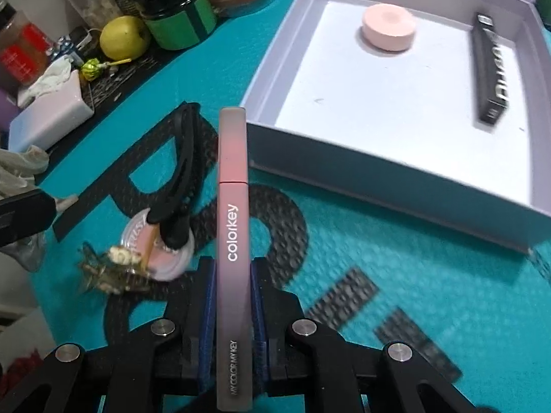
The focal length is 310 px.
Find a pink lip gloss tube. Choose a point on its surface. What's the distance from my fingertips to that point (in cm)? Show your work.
Where the fingertips would meet: pixel (235, 269), depth: about 12.9 cm
Pink lip gloss tube: pixel (235, 344), depth: about 10.6 cm
Ahead = object depth - fingertip depth = 10.6 - 12.9 = -2.3 cm
Right of the fingertips: about 0.0 cm
Down from the fingertips: about 2.4 cm
Distance = sqrt(ahead^2 + right^2 + down^2) = sqrt((-2.3)^2 + 0.0^2 + 2.4^2) = 3.3 cm
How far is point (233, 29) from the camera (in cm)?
30.3
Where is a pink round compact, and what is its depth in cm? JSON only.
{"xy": [390, 25], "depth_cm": 21.9}
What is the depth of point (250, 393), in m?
0.10
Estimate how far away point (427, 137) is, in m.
0.20
